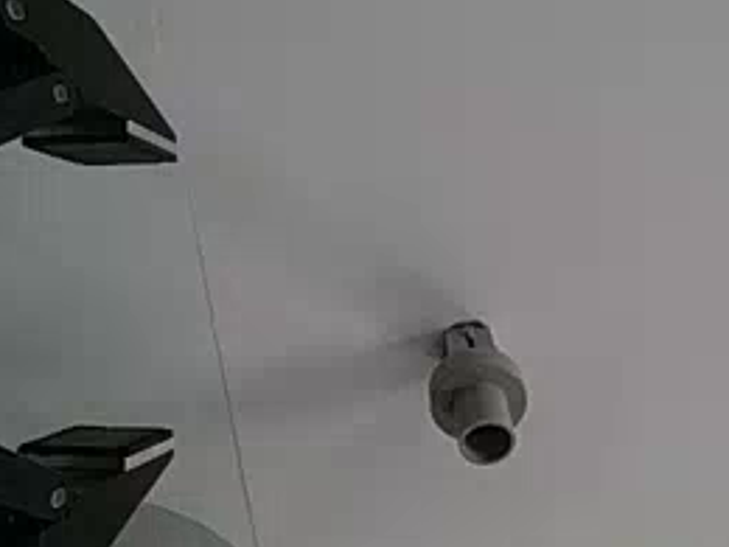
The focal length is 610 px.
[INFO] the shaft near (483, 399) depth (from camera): 37.5 centimetres.
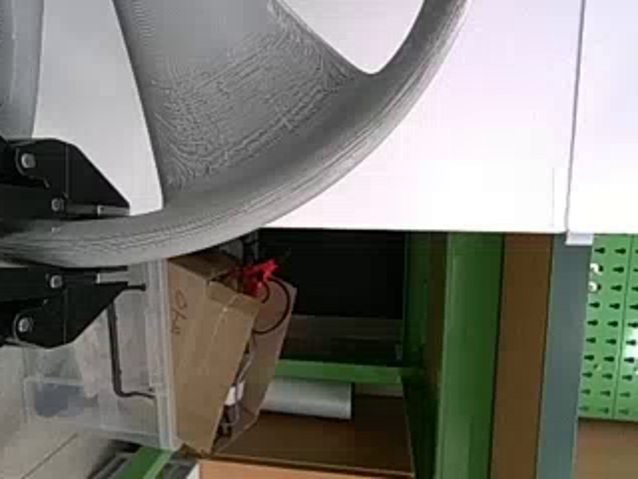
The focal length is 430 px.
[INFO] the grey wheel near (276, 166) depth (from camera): 13.6 centimetres.
